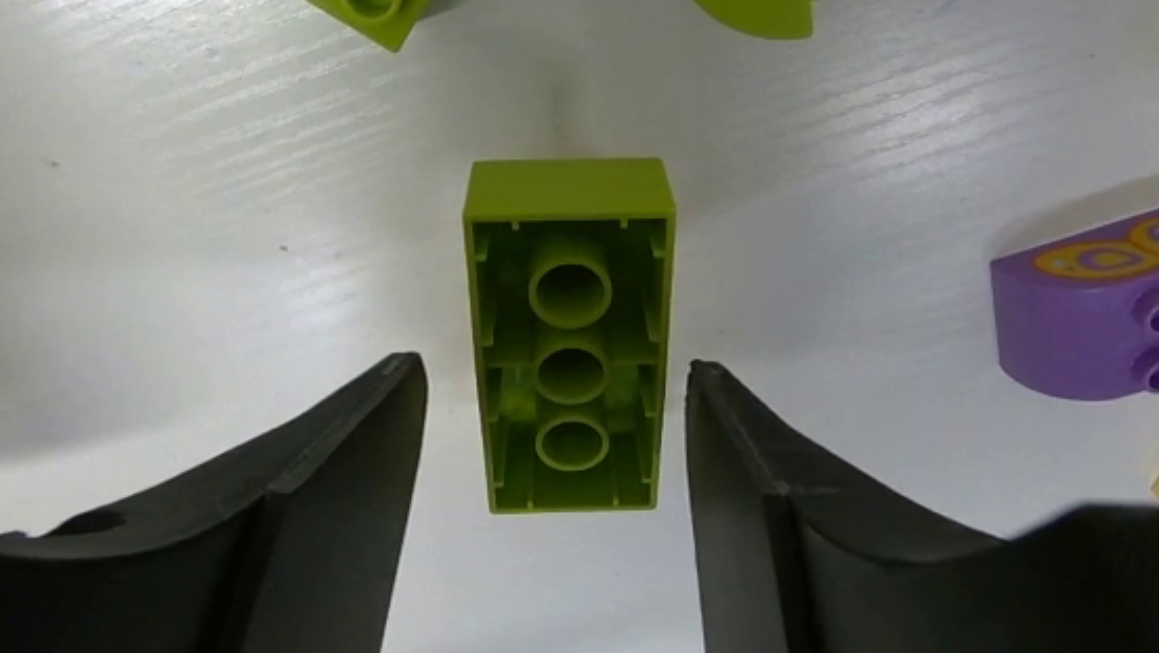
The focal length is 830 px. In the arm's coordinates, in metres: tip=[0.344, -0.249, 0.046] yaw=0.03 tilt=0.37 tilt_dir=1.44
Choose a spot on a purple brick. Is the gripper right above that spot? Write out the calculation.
Purple brick: at (1134, 297)
Where the gripper would land: (544, 376)
Gap right in the picture ≈ 0.117 m
Gap up in the picture ≈ 0.006 m
Picture right, in the arm's axes = (cos(yaw), sin(yaw)) = (cos(0.03), sin(0.03)) = (1.000, 0.030)
Picture up, in the arm's axes = (-sin(yaw), cos(yaw)) = (-0.030, 1.000)
Move = gap right × picture right + gap up × picture up = 0.117 × (1.000, 0.030) + 0.006 × (-0.030, 1.000) = (0.117, 0.010) m
Target = tip + move = (0.344, -0.249) + (0.117, 0.010) = (0.461, -0.239) m
Distance to move = √(0.117² + 0.010²) = 0.117 m
Lined up (within 0.02 m)? 0.117 ≥ 0.02, so no
